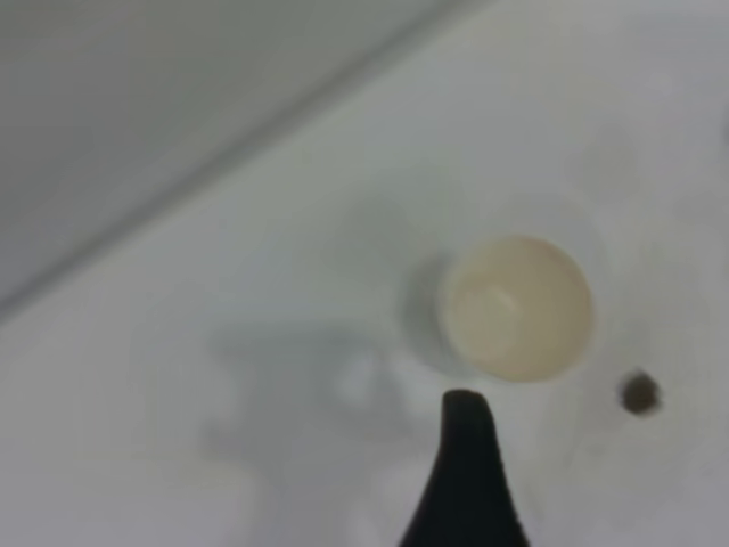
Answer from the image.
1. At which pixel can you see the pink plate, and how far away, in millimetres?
Not found.
2. From the camera's point of view, is the cup more than 200 mm away?
Yes.
